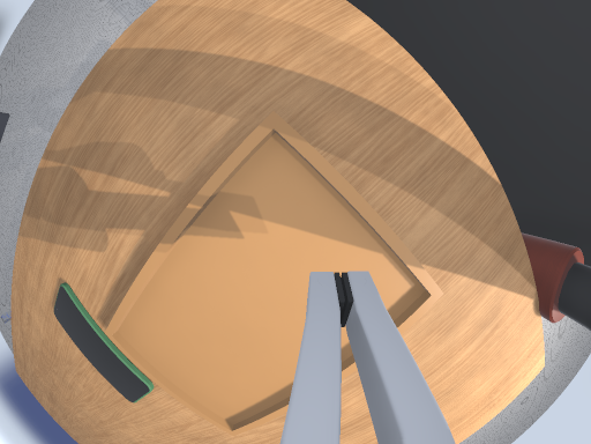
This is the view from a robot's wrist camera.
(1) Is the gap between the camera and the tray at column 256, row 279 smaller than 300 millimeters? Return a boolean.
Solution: True
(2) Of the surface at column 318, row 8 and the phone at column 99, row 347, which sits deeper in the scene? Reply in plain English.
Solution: Between the surface at column 318, row 8 and the phone at column 99, row 347, the more distant from the lens is the phone at column 99, row 347.
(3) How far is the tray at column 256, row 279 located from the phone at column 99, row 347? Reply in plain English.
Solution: The straight-line distance between the tray at column 256, row 279 and the phone at column 99, row 347 is 195 millimeters.
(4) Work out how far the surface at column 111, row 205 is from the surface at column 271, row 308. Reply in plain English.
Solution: The surface at column 271, row 308 lies at a distance from the surface at column 111, row 205 of about 144 millimeters.
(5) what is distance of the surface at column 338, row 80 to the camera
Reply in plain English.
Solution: Measured from the camera, the surface at column 338, row 80 is 127 millimeters away.
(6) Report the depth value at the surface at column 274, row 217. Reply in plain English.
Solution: The surface at column 274, row 217 appears at a camera distance of 136 millimeters.
